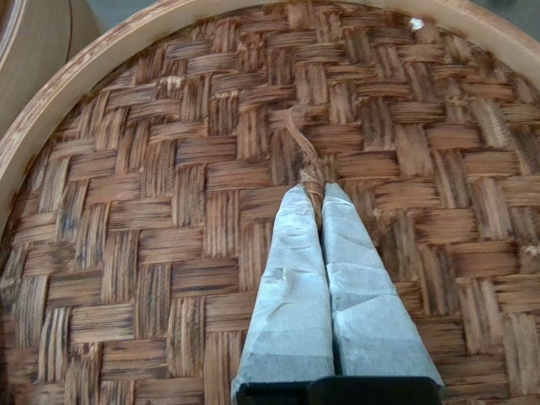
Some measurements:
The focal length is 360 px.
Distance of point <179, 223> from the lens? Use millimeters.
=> 141 mm
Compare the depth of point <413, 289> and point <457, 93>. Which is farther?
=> point <457, 93>
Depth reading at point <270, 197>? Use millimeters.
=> 141 mm
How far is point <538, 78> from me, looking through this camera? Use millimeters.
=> 151 mm
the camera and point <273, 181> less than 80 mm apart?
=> no
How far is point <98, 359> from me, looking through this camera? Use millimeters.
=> 130 mm
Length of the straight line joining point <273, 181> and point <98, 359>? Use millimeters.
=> 90 mm
